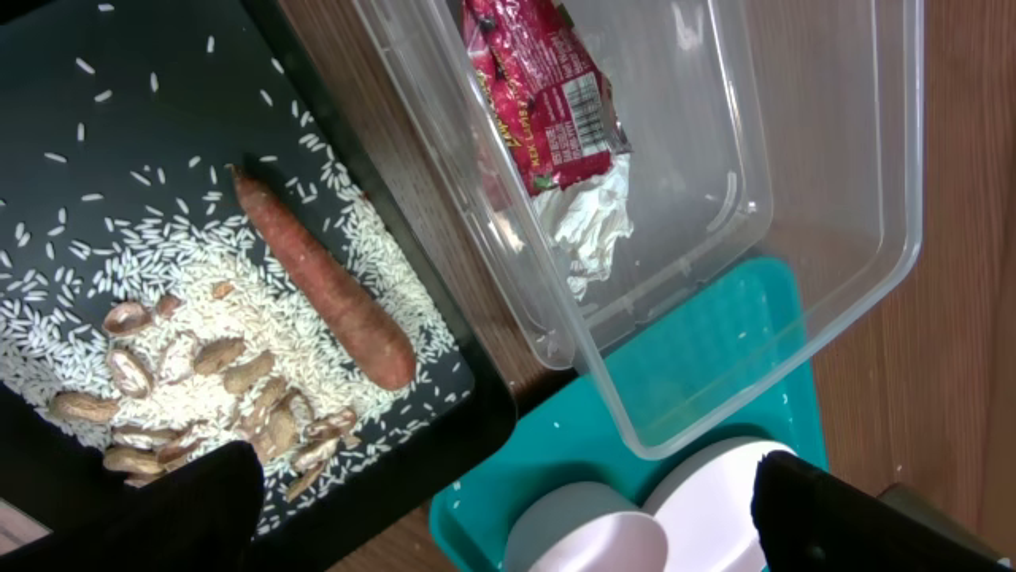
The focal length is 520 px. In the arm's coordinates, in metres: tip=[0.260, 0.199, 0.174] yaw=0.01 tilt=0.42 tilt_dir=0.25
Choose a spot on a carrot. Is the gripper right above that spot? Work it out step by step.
Carrot: pixel (365, 328)
Where the gripper would land: (361, 235)
Offset right in the picture ≈ -0.005 m
Offset up in the picture ≈ -0.039 m
Picture right, in the arm's axes = (cos(yaw), sin(yaw)) = (cos(0.01), sin(0.01)) = (1.000, 0.010)
Picture up, in the arm's axes = (-sin(yaw), cos(yaw)) = (-0.010, 1.000)
Move = offset right × picture right + offset up × picture up = -0.005 × (1.000, 0.010) + (-0.039) × (-0.010, 1.000) = (-0.005, -0.039) m
Goal = tip + move = (0.260, 0.199) + (-0.005, -0.039) = (0.255, 0.160) m
Length of the move = √((-0.005)² + (-0.039)²) = 0.039 m
Lined up (within 0.02 m)? 0.039 ≥ 0.02, so no
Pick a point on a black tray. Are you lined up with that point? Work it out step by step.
Black tray: pixel (57, 485)
Where the gripper would land: (361, 235)
Offset right in the picture ≈ -0.142 m
Offset up in the picture ≈ -0.099 m
Picture right, in the arm's axes = (cos(yaw), sin(yaw)) = (cos(0.01), sin(0.01)) = (1.000, 0.010)
Picture up, in the arm's axes = (-sin(yaw), cos(yaw)) = (-0.010, 1.000)
Move = offset right × picture right + offset up × picture up = -0.142 × (1.000, 0.010) + (-0.099) × (-0.010, 1.000) = (-0.141, -0.100) m
Goal = tip + move = (0.260, 0.199) + (-0.141, -0.100) = (0.119, 0.099) m
Length of the move = √((-0.141)² + (-0.100)²) = 0.173 m
Lined up (within 0.02 m)? 0.173 ≥ 0.02, so no
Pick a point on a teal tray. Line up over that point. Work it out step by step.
Teal tray: pixel (562, 450)
Where the gripper would land: (361, 235)
Offset right in the picture ≈ 0.120 m
Offset up in the picture ≈ -0.163 m
Picture right, in the arm's axes = (cos(yaw), sin(yaw)) = (cos(0.01), sin(0.01)) = (1.000, 0.010)
Picture up, in the arm's axes = (-sin(yaw), cos(yaw)) = (-0.010, 1.000)
Move = offset right × picture right + offset up × picture up = 0.120 × (1.000, 0.010) + (-0.163) × (-0.010, 1.000) = (0.122, -0.162) m
Goal = tip + move = (0.260, 0.199) + (0.122, -0.162) = (0.382, 0.037) m
Length of the move = √(0.122² + (-0.162)²) = 0.203 m
Lined up before moving (within 0.02 m)? 0.203 ≥ 0.02, so no
